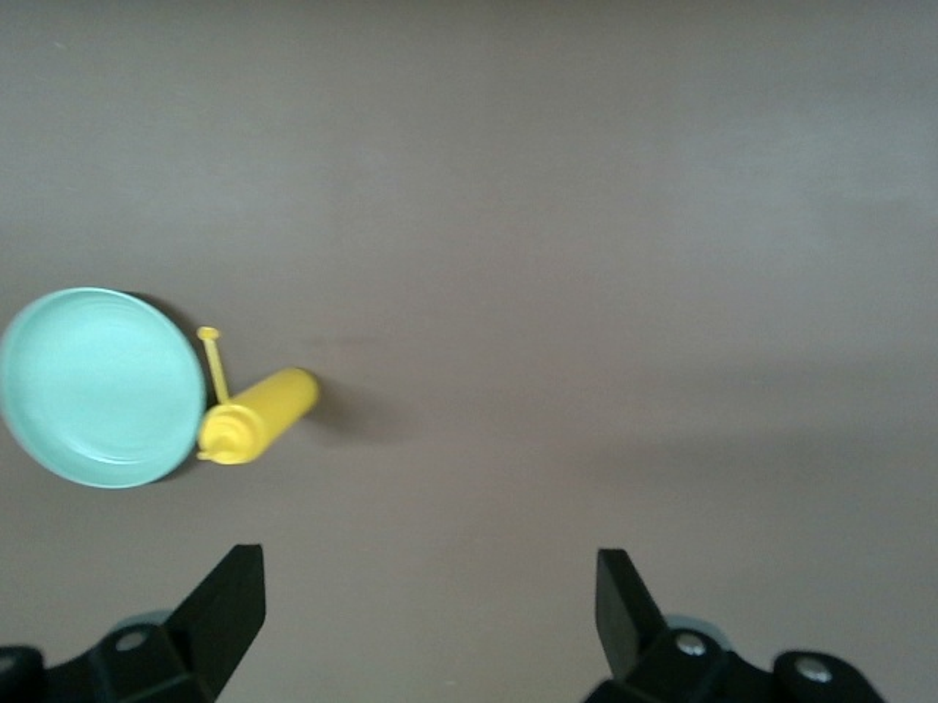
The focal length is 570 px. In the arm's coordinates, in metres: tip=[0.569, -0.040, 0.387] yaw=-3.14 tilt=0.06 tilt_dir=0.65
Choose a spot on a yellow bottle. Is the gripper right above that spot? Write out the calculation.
Yellow bottle: at (242, 425)
Spot straight below the gripper: (475, 356)
Gap right in the picture ≈ -0.166 m
Gap up in the picture ≈ -0.028 m
Picture right, in the arm's axes = (cos(yaw), sin(yaw)) = (cos(-3.14), sin(-3.14)) = (-1.000, -0.002)
Picture up, in the arm's axes = (-sin(yaw), cos(yaw)) = (0.002, -1.000)
Move = gap right × picture right + gap up × picture up = -0.166 × (-1.000, -0.002) + (-0.028) × (0.002, -1.000) = (0.166, 0.028) m
Target = tip + move = (0.569, -0.040) + (0.166, 0.028) = (0.735, -0.012) m
Length of the move = √(0.166² + 0.028²) = 0.168 m
Lined up (within 0.02 m)? 0.168 ≥ 0.02, so no
